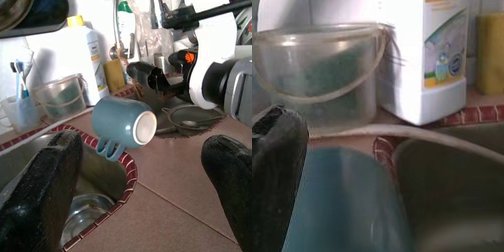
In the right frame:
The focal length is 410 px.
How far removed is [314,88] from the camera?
1.162 feet

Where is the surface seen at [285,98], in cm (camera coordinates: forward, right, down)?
(36.0, -8.1, -2.5)

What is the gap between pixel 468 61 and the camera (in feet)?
1.519

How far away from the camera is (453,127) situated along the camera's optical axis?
1.360 ft

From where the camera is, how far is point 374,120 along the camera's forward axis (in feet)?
1.314

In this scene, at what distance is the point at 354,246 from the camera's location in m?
0.155

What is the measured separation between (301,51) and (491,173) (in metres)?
0.239

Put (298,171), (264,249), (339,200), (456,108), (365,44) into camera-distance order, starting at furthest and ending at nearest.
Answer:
(456,108) > (365,44) > (339,200) > (298,171) > (264,249)

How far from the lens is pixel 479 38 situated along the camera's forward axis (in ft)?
1.447

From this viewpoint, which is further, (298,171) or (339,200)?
(339,200)

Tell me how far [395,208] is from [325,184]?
3.4cm

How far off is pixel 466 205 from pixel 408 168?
0.094 meters

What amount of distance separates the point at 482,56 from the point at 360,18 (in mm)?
143

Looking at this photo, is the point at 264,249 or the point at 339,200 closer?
the point at 264,249

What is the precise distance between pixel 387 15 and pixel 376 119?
10.2 centimetres

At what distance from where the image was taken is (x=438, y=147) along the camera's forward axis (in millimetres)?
407

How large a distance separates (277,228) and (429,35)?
0.301 meters

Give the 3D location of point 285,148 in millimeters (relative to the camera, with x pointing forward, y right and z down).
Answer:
(86, -19, 5)

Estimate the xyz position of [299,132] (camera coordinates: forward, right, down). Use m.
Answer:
(0.098, -0.019, 0.001)

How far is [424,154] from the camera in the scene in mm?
407

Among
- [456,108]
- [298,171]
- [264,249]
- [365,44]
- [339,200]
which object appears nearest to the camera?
[264,249]

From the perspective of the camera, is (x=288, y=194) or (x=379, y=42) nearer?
(x=288, y=194)

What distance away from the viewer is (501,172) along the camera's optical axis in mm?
437
